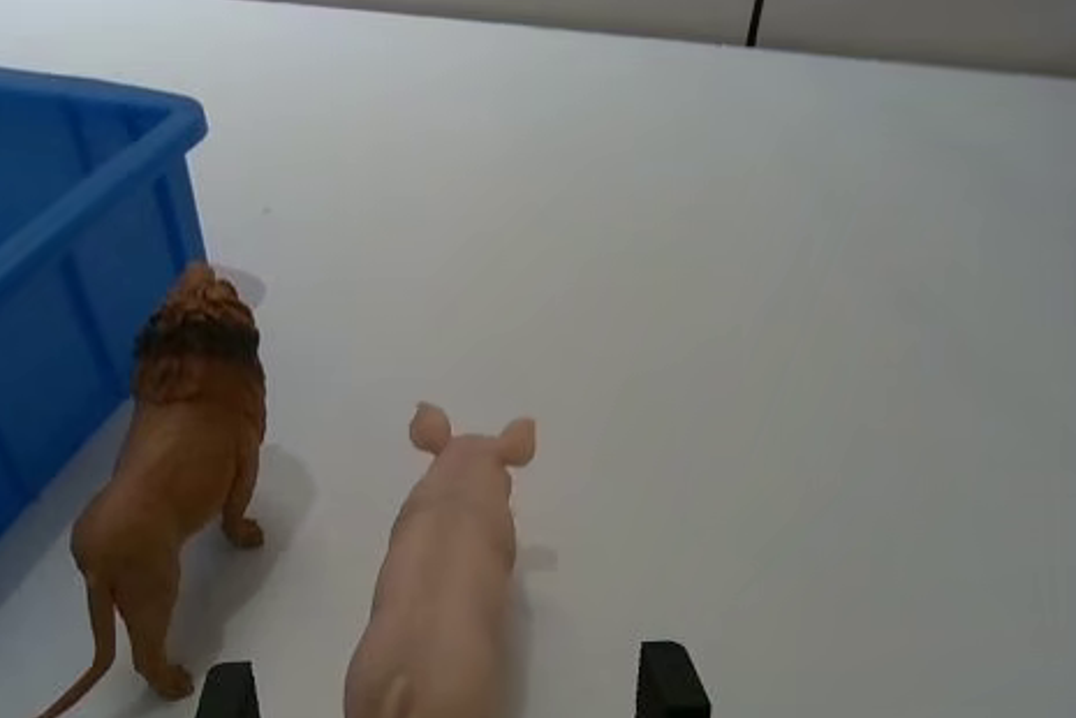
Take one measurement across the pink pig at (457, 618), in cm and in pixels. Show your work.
Real span ≈ 2.8 cm
Opposite edges: (373, 606), (504, 626)
Span in the image = √((504 − 373)² + (626 − 606)²) = 133 px
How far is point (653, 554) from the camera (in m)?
0.249
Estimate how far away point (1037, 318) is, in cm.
30.8
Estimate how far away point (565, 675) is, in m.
0.225
